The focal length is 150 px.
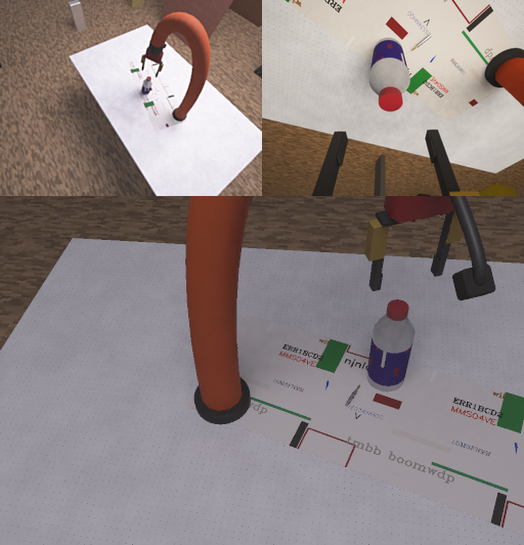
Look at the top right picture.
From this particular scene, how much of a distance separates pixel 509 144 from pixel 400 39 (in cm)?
55.2

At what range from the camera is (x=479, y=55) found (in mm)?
319

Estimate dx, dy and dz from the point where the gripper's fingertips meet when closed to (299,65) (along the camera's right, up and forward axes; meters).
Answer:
(-0.192, 0.106, 0.168)

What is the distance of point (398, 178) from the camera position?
7.067 ft

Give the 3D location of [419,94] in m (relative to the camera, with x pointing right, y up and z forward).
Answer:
(0.068, 0.009, 0.378)

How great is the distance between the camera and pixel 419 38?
291 mm

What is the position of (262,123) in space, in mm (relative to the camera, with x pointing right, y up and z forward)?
(-1165, -225, 1332)

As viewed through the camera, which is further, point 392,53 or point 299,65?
point 299,65

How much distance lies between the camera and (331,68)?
12.74 inches

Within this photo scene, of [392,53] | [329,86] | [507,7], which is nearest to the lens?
[392,53]

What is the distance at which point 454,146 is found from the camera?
1.741 feet

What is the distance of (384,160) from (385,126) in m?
1.39

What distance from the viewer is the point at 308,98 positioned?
37.2cm

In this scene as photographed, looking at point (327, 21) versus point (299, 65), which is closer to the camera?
point (327, 21)

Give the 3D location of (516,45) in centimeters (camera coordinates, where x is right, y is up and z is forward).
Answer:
(25.6, 10.9, 30.8)

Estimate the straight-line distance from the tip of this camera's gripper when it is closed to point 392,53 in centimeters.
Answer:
13.3

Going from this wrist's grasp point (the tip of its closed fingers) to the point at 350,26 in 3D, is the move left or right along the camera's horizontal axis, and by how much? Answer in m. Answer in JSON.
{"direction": "left", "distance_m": 0.071}

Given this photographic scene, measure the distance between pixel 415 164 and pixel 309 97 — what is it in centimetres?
184.5

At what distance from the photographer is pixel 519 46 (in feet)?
1.02

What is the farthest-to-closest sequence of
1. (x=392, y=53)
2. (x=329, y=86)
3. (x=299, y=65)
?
1. (x=329, y=86)
2. (x=299, y=65)
3. (x=392, y=53)

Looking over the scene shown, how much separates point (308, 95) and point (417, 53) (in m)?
0.28

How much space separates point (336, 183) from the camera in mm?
2178

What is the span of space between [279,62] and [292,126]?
4.310ft

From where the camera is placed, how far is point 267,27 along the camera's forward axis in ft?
0.88

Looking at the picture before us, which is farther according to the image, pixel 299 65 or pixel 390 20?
pixel 299 65

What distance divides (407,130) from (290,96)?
1.080 feet
